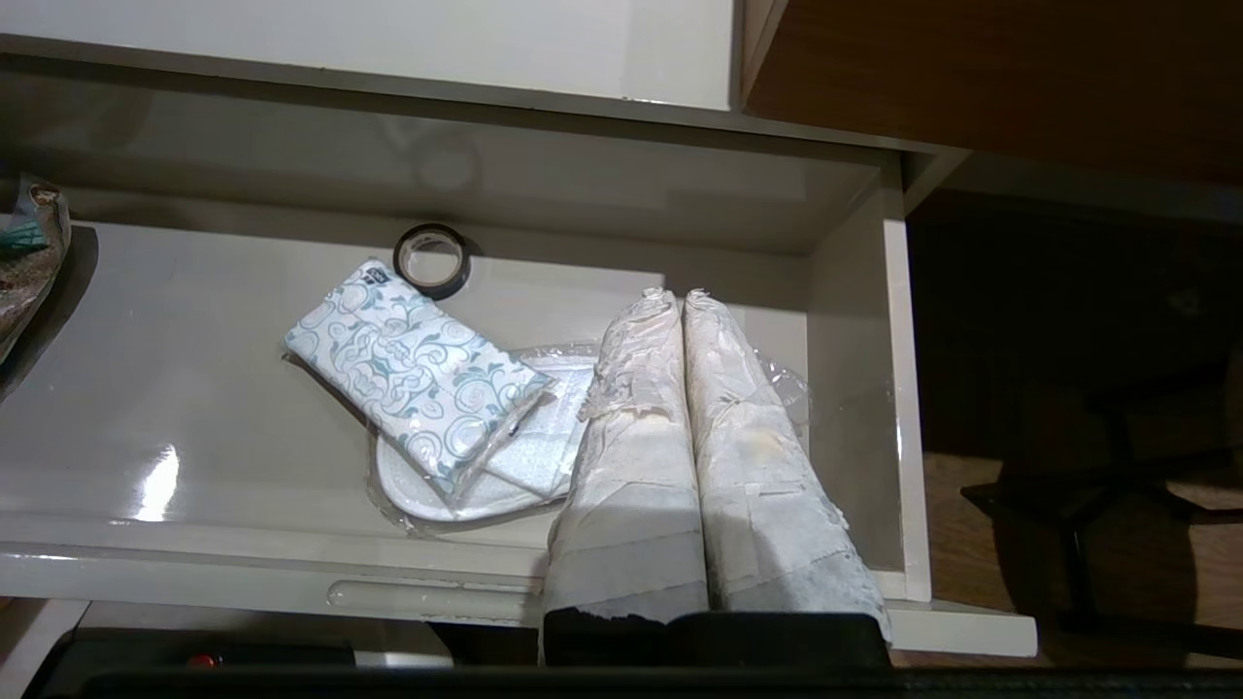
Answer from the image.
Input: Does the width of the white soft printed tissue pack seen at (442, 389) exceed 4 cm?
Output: Yes.
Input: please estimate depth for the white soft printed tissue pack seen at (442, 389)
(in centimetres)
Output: 43.5
